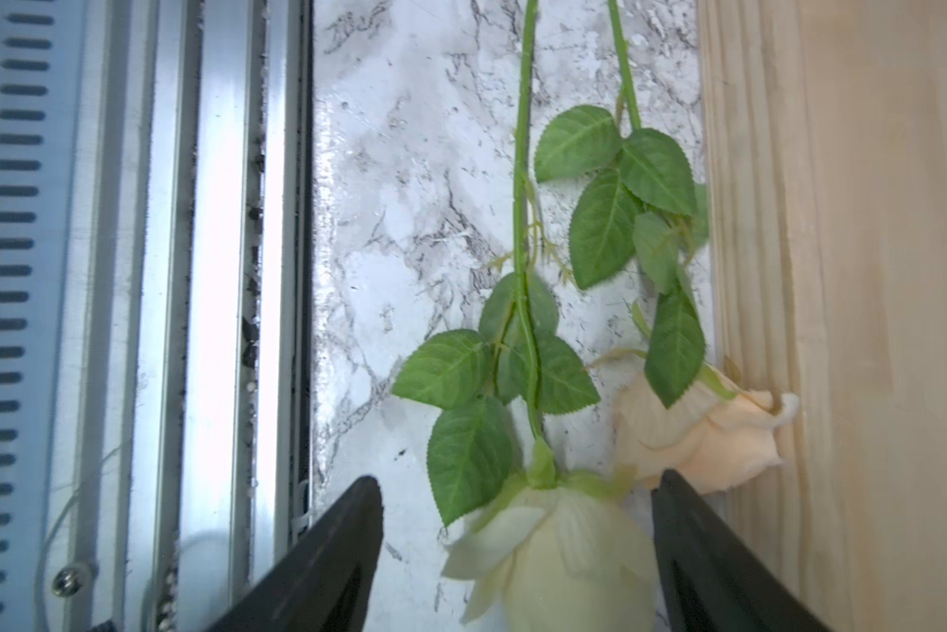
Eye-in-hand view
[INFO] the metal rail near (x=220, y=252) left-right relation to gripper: Left
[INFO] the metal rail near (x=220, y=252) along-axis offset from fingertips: 10.1 cm
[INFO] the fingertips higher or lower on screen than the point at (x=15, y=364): Lower
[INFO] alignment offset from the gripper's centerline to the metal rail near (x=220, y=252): Left: 14.1 cm and up: 2.3 cm
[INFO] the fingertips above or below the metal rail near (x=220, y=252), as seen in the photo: Below
